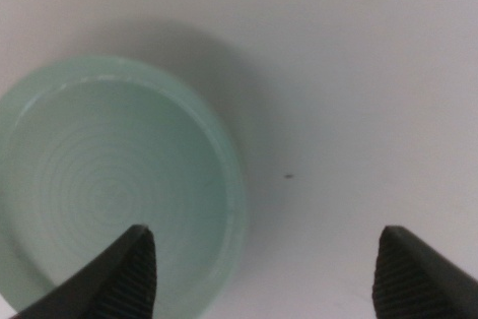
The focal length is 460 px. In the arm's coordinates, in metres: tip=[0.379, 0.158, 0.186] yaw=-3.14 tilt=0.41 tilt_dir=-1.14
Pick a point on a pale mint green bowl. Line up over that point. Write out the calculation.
Pale mint green bowl: at (104, 154)
Where the gripper would land: (298, 197)
Gap right in the picture ≈ -0.124 m
Gap up in the picture ≈ 0.026 m
Picture right, in the arm's axes = (cos(yaw), sin(yaw)) = (cos(-3.14), sin(-3.14)) = (-1.000, -0.002)
Picture up, in the arm's axes = (-sin(yaw), cos(yaw)) = (0.002, -1.000)
Move = gap right × picture right + gap up × picture up = -0.124 × (-1.000, -0.002) + 0.026 × (0.002, -1.000) = (0.124, -0.026) m
Target = tip + move = (0.379, 0.158) + (0.124, -0.026) = (0.503, 0.132) m
Length of the move = √(0.124² + (-0.026)²) = 0.127 m
Lined up before moving (within 0.02 m)? 0.127 ≥ 0.02, so no
